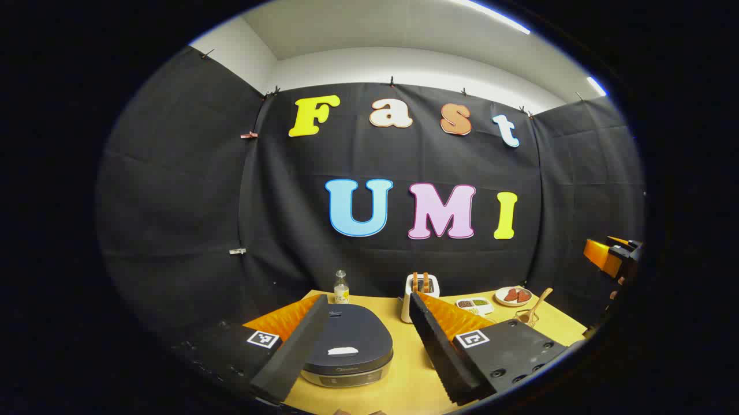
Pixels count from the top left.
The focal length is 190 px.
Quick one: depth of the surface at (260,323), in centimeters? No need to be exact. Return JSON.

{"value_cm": 8}

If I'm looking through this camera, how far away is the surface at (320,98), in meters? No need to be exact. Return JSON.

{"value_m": 0.90}

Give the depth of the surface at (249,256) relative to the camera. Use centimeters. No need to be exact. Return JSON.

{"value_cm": 82}

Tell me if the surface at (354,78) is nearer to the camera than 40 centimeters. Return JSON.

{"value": false}

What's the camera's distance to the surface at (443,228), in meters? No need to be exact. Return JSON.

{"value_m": 0.84}

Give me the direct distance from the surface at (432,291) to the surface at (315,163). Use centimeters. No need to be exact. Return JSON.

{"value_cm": 84}

